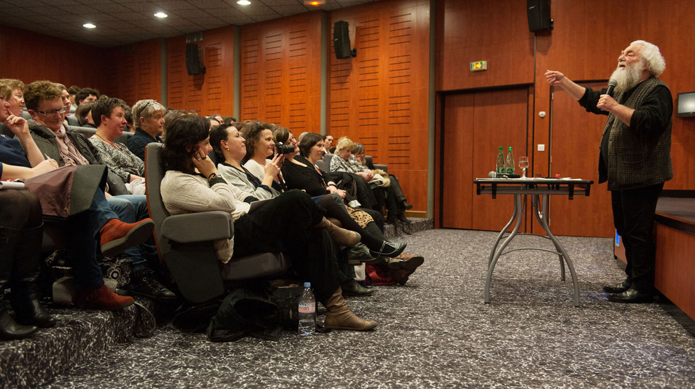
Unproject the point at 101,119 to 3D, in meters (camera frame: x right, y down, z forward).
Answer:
(-1.44, -0.44, 2.73)

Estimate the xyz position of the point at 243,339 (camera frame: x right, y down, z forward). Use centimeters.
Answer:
(-44, 61, 198)

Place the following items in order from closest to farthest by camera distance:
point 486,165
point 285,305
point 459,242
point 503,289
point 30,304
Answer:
point 30,304, point 285,305, point 503,289, point 459,242, point 486,165

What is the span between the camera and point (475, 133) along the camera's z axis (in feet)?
19.5

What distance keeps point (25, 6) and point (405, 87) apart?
5.51 m

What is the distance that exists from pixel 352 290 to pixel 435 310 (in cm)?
52

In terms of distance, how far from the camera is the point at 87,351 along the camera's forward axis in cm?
167

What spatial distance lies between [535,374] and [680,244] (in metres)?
1.22

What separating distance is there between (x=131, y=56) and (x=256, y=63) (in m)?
2.76

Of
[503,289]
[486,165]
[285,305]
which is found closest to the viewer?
[285,305]

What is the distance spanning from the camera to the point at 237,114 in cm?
748

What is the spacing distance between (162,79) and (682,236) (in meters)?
7.85

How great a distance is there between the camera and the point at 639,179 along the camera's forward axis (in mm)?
2533

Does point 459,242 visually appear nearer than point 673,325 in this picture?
No

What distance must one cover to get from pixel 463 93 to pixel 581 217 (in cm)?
205

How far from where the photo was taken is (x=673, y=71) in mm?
4875

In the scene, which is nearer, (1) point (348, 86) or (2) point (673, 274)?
(2) point (673, 274)

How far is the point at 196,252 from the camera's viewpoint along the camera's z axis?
6.37 ft

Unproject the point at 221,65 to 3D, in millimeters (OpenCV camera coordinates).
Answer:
(-2042, -2088, 7582)

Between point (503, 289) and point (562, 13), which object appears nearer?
point (503, 289)

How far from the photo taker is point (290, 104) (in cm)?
698

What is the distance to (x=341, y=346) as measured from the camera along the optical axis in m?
1.90

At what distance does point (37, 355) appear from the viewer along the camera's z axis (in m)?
1.46
